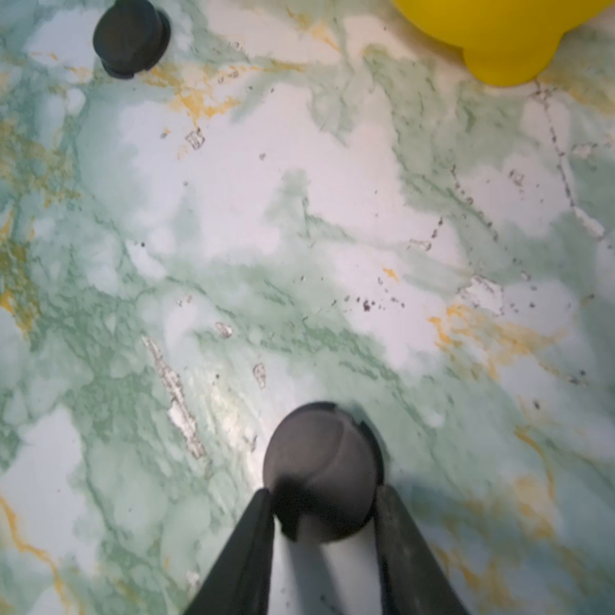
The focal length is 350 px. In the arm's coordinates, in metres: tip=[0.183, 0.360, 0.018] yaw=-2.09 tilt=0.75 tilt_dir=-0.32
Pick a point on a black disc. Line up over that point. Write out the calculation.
Black disc: at (321, 460)
Where the gripper would land: (316, 508)
Offset right in the image ~ 0.002 m
Offset up in the image ~ 0.012 m
Image right, in the arm's axes = (cos(yaw), sin(yaw)) = (cos(-2.09), sin(-2.09)) = (-0.496, -0.868)
Image up, in the arm's axes = (-sin(yaw), cos(yaw)) = (0.868, -0.496)
Move = offset right * image right + offset up * image up = 0.002 * (-0.496, -0.868) + 0.012 * (0.868, -0.496) = (0.009, -0.008) m
New position = tip + move = (0.183, 0.360) + (0.009, -0.008) = (0.192, 0.352) m
Length of the move = sqrt(0.009**2 + (-0.008)**2) = 0.012 m
Already lined up (within 0.02 m)? 0.012 < 0.02, so yes
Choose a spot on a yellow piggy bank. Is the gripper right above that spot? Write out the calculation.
Yellow piggy bank: at (506, 33)
Where the gripper would land: (316, 508)
Offset right in the image ~ 0.057 m
Offset up in the image ~ 0.118 m
Image right, in the arm's axes = (cos(yaw), sin(yaw)) = (cos(-2.09), sin(-2.09)) = (-0.496, -0.868)
Image up, in the arm's axes = (-sin(yaw), cos(yaw)) = (0.868, -0.496)
Move = offset right * image right + offset up * image up = 0.057 * (-0.496, -0.868) + 0.118 * (0.868, -0.496) = (0.074, -0.108) m
New position = tip + move = (0.183, 0.360) + (0.074, -0.108) = (0.257, 0.252) m
Length of the move = sqrt(0.074**2 + (-0.108)**2) = 0.131 m
Lined up (within 0.02 m)? 0.131 >= 0.02, so no
